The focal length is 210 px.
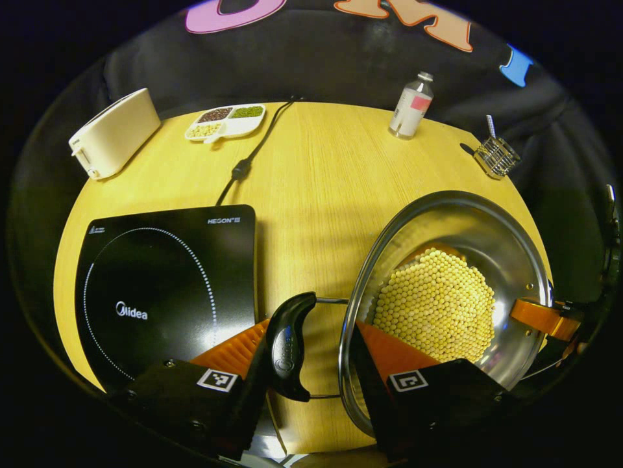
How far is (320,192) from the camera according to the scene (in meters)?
0.285

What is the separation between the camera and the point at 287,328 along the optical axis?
11.2 centimetres

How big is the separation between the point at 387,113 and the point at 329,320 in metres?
0.566

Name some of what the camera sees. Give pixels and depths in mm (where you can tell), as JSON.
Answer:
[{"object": "pot", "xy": [451, 286], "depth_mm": 185}, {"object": "round wooden table", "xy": [321, 188], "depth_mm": 289}, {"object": "small bottle", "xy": [411, 107], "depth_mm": 298}, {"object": "black cooktop", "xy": [165, 286], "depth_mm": 149}, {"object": "wire basket", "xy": [496, 155]}, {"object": "cream toaster", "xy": [115, 132]}]

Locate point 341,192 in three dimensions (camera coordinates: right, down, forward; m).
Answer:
(0.043, -0.067, 0.287)

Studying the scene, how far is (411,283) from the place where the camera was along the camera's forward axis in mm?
187

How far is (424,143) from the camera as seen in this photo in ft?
1.258

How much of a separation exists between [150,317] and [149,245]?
8.3 cm

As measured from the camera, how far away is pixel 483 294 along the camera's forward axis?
0.180 metres

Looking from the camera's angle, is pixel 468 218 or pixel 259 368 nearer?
pixel 259 368

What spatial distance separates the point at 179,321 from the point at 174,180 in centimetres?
25.9

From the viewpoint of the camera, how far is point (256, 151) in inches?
12.46

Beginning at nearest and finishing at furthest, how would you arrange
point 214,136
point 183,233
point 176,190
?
point 183,233 → point 176,190 → point 214,136

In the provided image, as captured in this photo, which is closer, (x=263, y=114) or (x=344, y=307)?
(x=344, y=307)

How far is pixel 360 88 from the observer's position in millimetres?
407

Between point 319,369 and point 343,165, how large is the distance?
32.0 centimetres

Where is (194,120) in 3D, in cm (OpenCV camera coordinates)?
(-28.4, -31.3, 37.3)

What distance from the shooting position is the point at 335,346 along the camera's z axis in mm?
180
